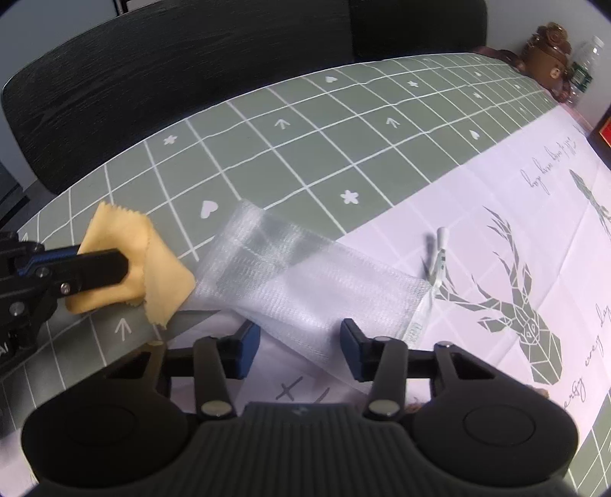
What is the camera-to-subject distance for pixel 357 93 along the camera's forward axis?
0.272m

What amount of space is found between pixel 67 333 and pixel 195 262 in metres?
0.121

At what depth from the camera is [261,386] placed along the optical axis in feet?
0.502

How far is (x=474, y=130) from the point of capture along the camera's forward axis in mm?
262

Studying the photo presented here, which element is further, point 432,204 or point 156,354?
point 432,204

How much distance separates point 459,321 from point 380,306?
59 millimetres

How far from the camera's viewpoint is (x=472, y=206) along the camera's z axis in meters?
0.213

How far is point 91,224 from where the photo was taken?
110 mm

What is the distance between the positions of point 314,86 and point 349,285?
227mm

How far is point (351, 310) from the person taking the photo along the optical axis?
0.173m

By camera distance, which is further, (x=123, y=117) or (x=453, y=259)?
(x=123, y=117)

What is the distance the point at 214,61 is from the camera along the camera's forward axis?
248 mm

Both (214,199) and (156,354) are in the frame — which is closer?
(156,354)

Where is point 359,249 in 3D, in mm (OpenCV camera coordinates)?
(39, -5, 192)

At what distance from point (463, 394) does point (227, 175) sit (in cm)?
21.2

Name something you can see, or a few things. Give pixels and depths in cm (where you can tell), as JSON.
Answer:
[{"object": "white mesh pouch", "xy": [306, 276]}, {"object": "white deer-print runner", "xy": [515, 286], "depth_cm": 18.2}, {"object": "cloth", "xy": [134, 260], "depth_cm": 13.0}]

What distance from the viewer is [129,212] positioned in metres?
0.126

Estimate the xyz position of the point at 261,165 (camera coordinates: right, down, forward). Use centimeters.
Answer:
(-3.2, -7.4, 22.1)
